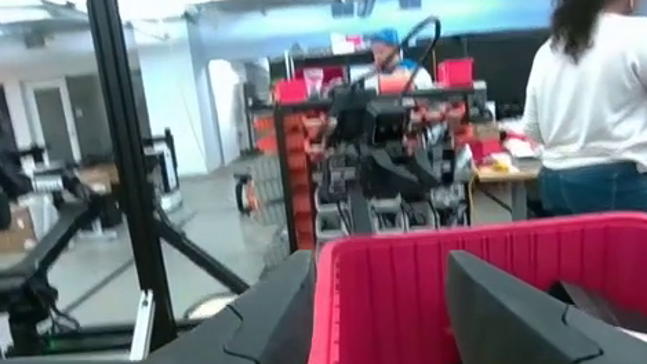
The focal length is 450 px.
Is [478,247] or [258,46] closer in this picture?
[478,247]

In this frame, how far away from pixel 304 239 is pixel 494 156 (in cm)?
118.3

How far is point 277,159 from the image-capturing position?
267.9cm

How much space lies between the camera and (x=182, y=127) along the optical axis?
544.5 centimetres

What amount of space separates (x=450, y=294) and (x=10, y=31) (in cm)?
605.7

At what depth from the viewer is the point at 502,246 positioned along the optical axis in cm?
57.0

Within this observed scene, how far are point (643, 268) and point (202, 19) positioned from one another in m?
5.415

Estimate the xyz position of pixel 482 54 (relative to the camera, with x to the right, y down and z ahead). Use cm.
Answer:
(158.7, -127.4, 441.2)

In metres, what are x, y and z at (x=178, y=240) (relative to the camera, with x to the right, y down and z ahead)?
(-0.232, 0.094, 0.718)

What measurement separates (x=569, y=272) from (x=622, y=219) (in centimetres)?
9.4

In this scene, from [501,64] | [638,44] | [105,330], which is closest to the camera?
[105,330]

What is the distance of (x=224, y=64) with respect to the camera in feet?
17.550

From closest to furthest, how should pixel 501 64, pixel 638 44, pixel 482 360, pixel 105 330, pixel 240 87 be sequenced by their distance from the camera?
pixel 482 360
pixel 105 330
pixel 638 44
pixel 501 64
pixel 240 87

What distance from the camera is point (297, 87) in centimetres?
253.4

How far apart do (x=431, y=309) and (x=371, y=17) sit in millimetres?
4942

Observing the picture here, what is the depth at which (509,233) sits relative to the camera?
0.567 metres

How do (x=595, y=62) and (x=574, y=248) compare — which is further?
(x=595, y=62)

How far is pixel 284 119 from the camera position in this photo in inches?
98.94

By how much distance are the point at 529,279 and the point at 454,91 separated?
1.695m

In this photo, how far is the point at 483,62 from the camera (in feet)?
14.469

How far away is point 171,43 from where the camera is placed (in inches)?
208.43

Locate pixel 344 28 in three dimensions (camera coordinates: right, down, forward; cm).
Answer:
(24.1, -176.7, 513.8)

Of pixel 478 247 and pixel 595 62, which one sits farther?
pixel 595 62
